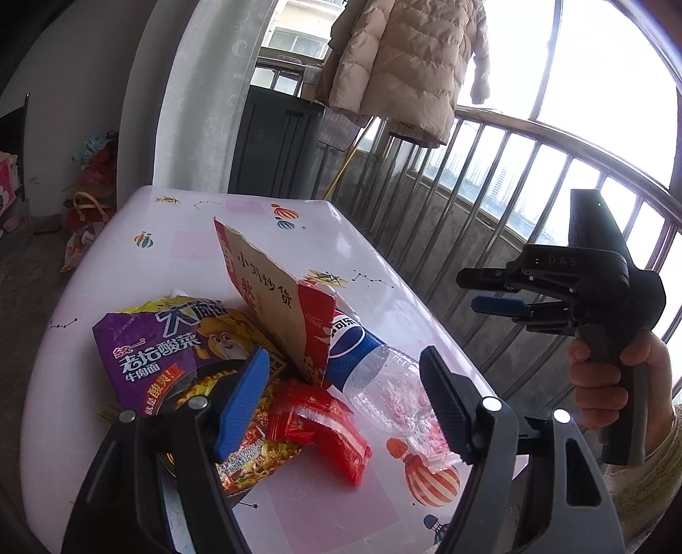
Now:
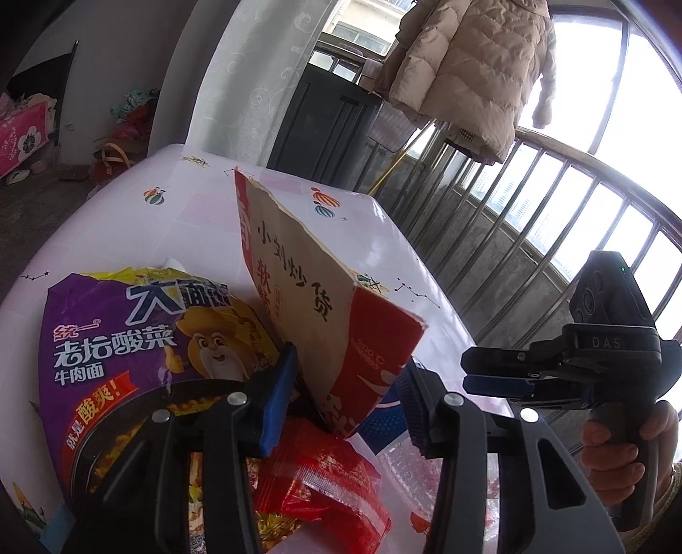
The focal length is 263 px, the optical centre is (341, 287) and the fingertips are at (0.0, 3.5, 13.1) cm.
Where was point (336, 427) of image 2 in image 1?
[314, 379]
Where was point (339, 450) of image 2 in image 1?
[318, 394]
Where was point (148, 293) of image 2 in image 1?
[171, 315]
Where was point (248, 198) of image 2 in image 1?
[228, 239]
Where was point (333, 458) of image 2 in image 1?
[314, 397]
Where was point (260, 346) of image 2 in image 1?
[254, 337]
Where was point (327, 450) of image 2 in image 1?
[310, 394]
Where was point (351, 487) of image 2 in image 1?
[329, 415]
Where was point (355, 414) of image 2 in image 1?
[321, 365]
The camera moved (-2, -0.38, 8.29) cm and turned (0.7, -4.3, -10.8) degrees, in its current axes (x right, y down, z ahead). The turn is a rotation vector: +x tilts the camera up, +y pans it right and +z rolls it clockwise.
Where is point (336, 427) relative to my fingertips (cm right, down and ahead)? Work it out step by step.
Same point in image 1: (314, 379)
Lens distortion: too large to triangulate
Depth ≈ 14.0 cm
Right of the camera ≈ -0.3 cm
Down from the camera ≈ 8.3 cm
From the fingertips = (right, down, depth) − fingertips = (-0.3, 8.3, 14.0) − (0.0, 3.5, 13.1) = (-0.3, 4.8, 0.9) cm
Between the fingers? no
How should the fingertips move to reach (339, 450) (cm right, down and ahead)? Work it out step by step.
Same point in image 1: (318, 394)
Lens distortion: too large to triangulate
Depth ≈ 13.0 cm
Right of the camera ≈ -0.1 cm
Down from the camera ≈ 9.4 cm
From the fingertips = (right, down, depth) − fingertips = (-0.1, 9.4, 13.0) − (0.0, 3.5, 13.1) = (-0.1, 5.9, -0.1) cm
Between the fingers? no
